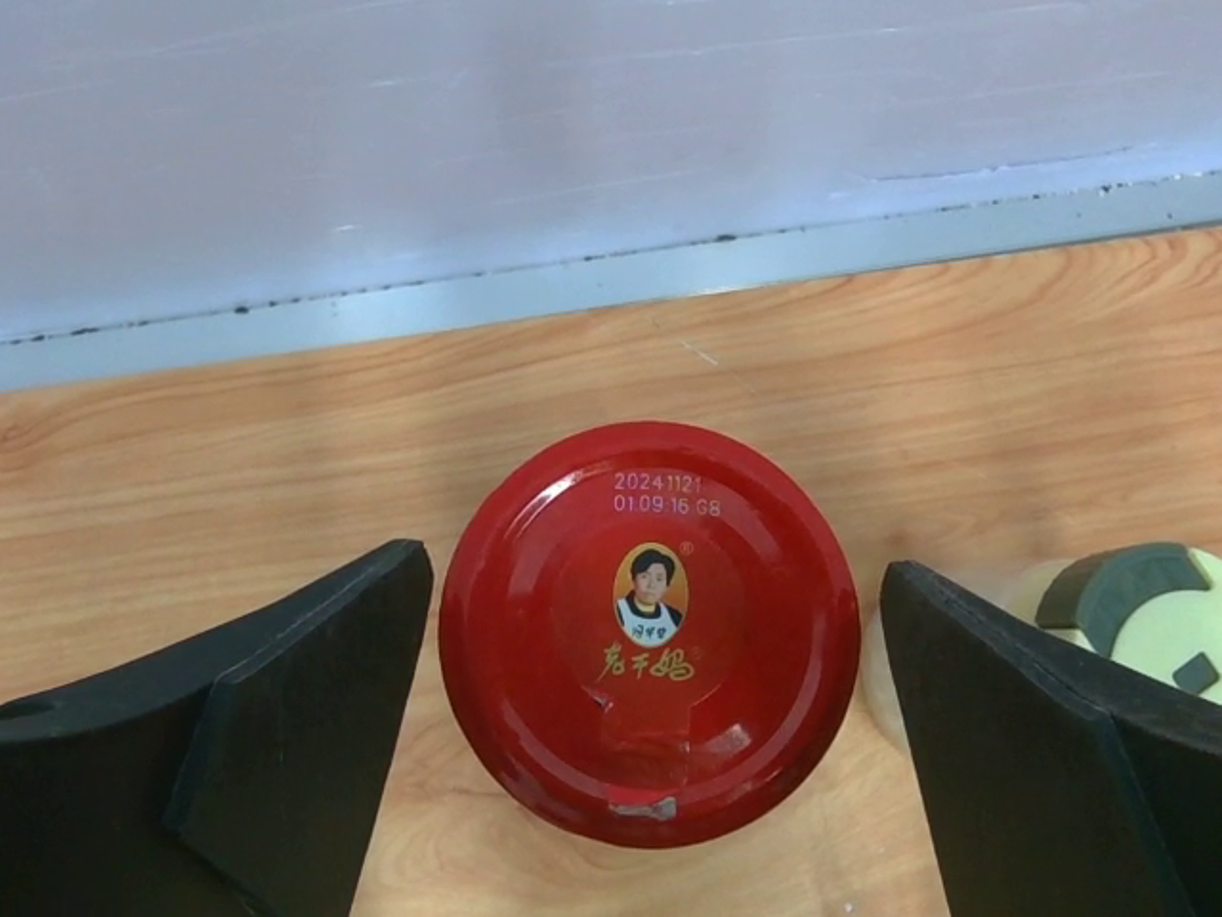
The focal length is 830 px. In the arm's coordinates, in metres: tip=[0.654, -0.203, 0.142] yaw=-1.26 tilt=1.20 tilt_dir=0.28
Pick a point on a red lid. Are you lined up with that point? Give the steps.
Red lid: pixel (650, 633)
Where the gripper would land if lowered straight down: (652, 569)
Error right in the image ≈ -0.001 m
Error up in the image ≈ -0.014 m
Image right, in the arm's axes = (cos(yaw), sin(yaw)) = (cos(-1.26), sin(-1.26)) = (0.306, -0.952)
Image up, in the arm's axes = (-sin(yaw), cos(yaw)) = (0.952, 0.306)
Move = error right * image right + error up * image up = -0.001 * (0.306, -0.952) + (-0.014) * (0.952, 0.306) = (-0.014, -0.003) m
Goal = tip + move = (0.654, -0.203) + (-0.014, -0.003) = (0.640, -0.206) m
Length of the move = sqrt((-0.014)^2 + (-0.003)^2) = 0.014 m
Lined up (within 0.02 m)? 0.014 < 0.02, so yes
